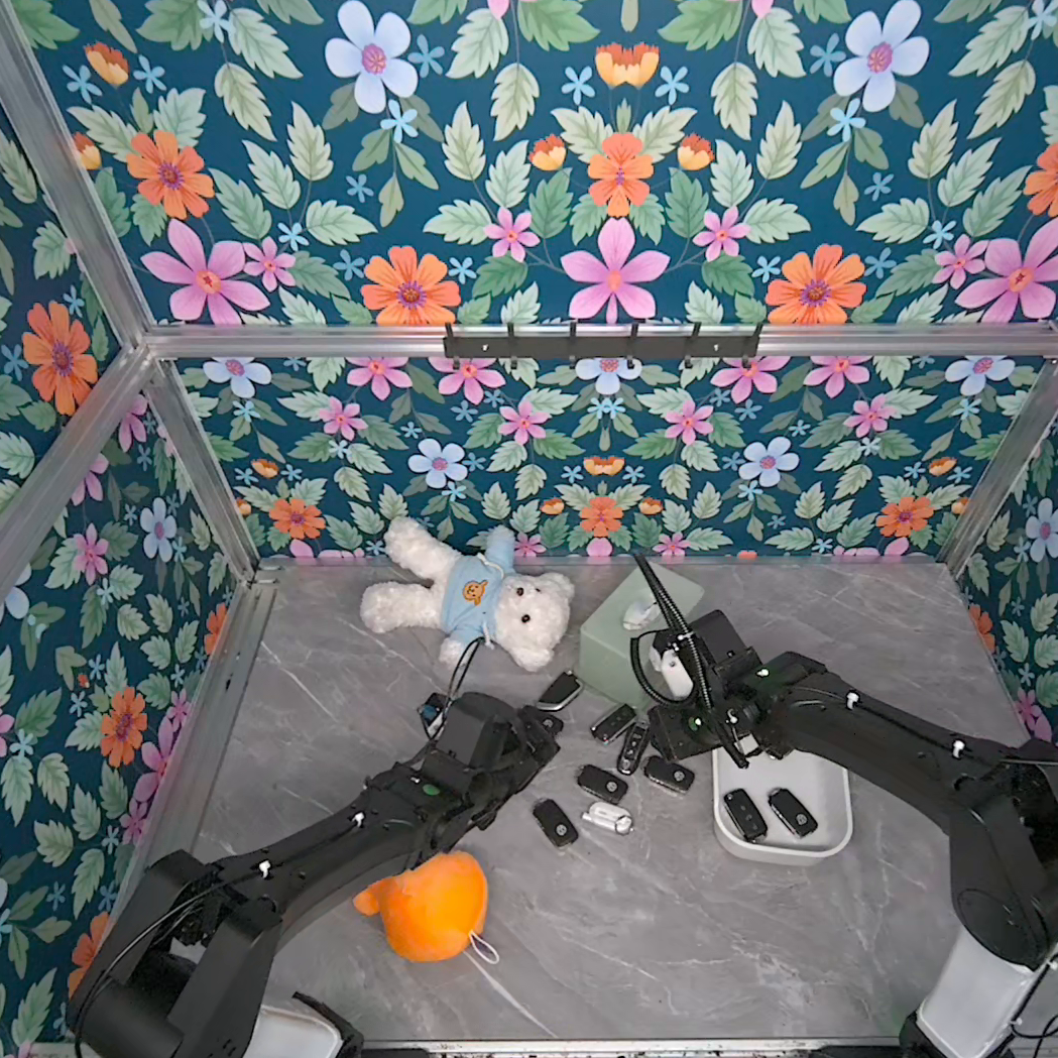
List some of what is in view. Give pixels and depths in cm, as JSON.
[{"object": "black VW key front", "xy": [559, 831], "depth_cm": 91.9}, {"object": "black hook rail", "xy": [636, 347], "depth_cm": 93.2}, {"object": "white teddy bear blue shirt", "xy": [483, 601], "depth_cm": 106.5}, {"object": "white key fob with tag", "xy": [619, 820], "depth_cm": 93.1}, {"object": "black silver flip key", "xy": [566, 689], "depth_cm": 105.0}]
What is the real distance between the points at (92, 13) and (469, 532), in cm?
72.7
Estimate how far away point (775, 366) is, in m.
1.000
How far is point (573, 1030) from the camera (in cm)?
79.4
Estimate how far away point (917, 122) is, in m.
0.776
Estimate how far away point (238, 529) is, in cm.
119.4
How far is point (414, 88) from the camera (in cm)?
74.4
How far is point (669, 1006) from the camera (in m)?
0.807
